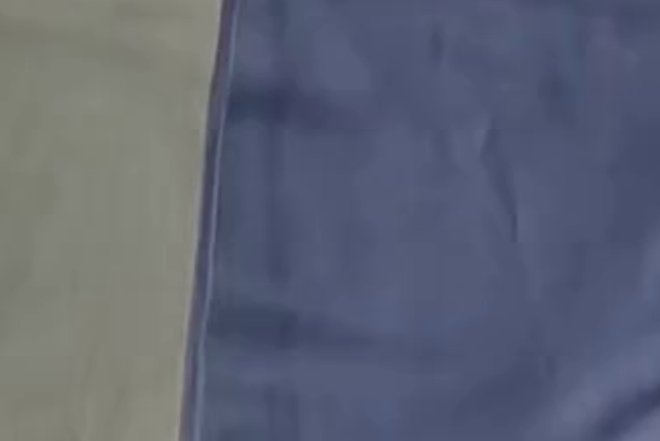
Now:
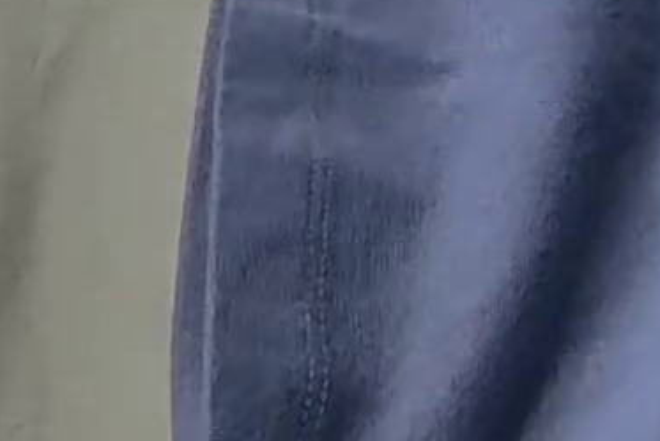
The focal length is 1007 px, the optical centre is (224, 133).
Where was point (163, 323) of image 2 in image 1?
out of view
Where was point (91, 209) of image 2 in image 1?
out of view
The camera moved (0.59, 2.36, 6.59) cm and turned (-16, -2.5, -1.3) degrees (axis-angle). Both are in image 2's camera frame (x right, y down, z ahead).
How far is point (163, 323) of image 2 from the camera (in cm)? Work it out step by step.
Match in image 1: out of view, so can't triangulate
Depth by eye ≈ 16.8 cm
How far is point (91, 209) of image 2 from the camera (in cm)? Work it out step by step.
Match in image 1: out of view, so can't triangulate
Depth by eye ≈ 18.1 cm
